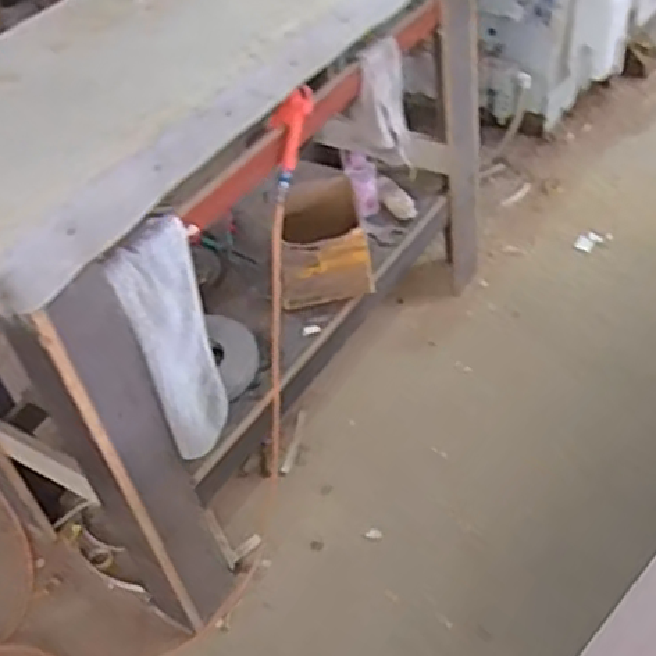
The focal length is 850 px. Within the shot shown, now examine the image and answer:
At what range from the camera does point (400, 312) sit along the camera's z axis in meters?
2.199

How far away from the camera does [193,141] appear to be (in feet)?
3.914

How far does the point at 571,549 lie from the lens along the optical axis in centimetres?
171.5

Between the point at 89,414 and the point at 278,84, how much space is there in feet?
1.857

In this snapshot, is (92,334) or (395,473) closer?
(92,334)

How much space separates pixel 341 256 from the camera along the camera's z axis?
1691mm

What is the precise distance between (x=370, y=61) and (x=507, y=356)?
86.7 cm

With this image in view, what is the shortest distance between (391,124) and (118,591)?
1.068 meters

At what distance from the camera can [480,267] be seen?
7.559 ft

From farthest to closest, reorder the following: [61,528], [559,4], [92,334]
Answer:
[559,4]
[61,528]
[92,334]

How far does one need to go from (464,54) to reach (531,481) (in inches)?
36.76

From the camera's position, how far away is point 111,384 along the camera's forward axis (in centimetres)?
129.7

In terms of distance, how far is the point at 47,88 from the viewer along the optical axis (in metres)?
1.230

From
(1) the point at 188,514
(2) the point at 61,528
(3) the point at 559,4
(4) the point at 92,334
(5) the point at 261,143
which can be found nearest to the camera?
(4) the point at 92,334

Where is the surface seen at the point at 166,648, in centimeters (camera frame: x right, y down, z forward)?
(-30.7, 60.8, 161.0)

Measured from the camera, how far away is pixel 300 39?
132.8cm

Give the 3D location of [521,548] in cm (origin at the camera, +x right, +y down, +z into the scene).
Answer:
(39.6, 44.9, 172.2)

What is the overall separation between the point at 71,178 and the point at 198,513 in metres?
0.810

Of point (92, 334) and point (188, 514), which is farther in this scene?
point (188, 514)

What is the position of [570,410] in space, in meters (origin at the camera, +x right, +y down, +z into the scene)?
(0.555, 0.189, 1.934)

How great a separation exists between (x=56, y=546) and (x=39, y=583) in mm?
92

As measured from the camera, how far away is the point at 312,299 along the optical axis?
5.770 feet

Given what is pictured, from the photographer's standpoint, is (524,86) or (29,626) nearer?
(29,626)
